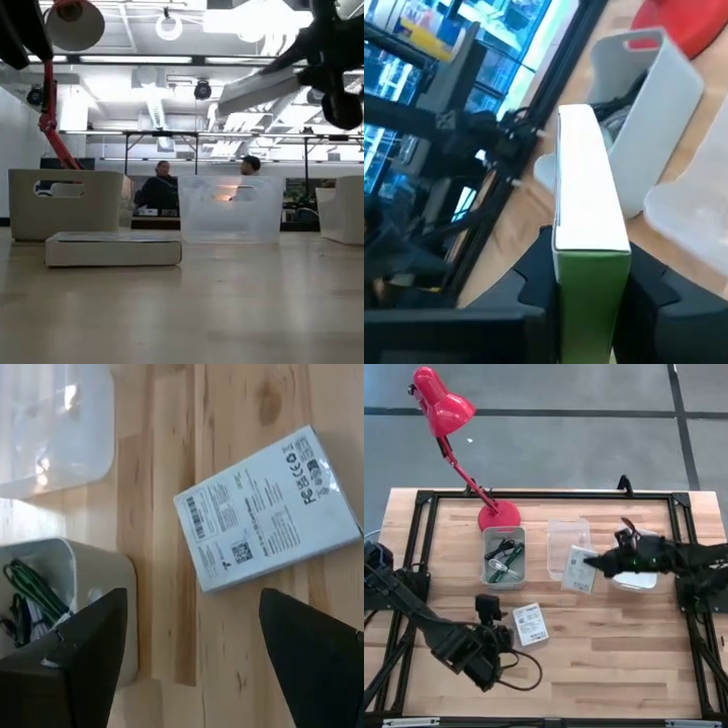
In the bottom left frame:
| the box at column 270, row 505_width | 4.5 inches |
| the box at column 270, row 505 range from camera | 9.1 inches |
